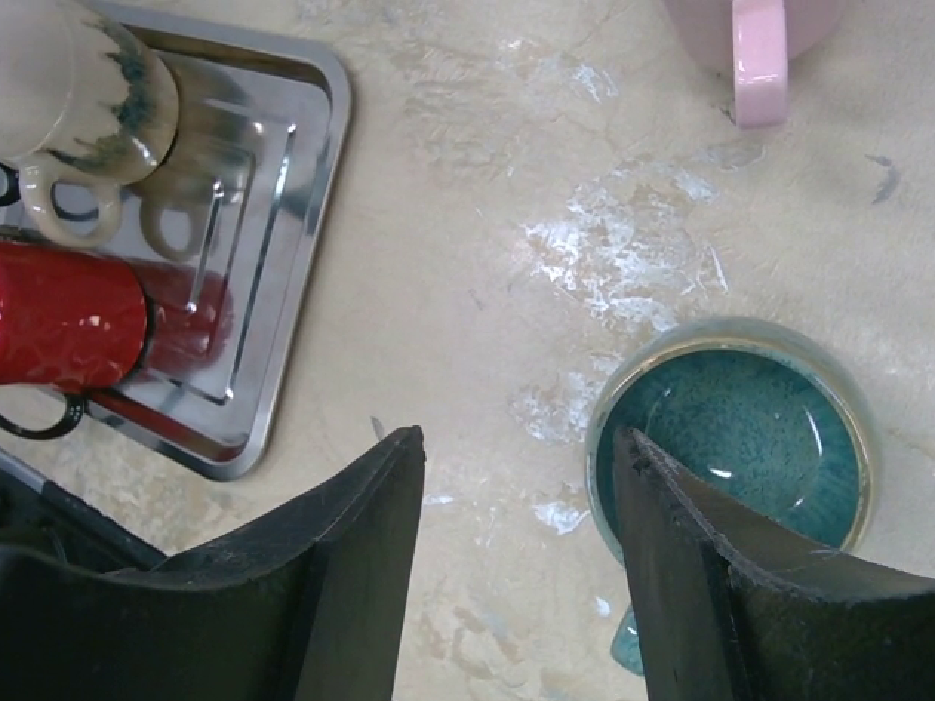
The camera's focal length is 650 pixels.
The horizontal direction the cream mug @ (61, 89) must move in the image to reach the handle @ (759, 74) is right.
the cream mug @ (61, 89) is the destination; in depth from the camera, the handle @ (759, 74) goes farther
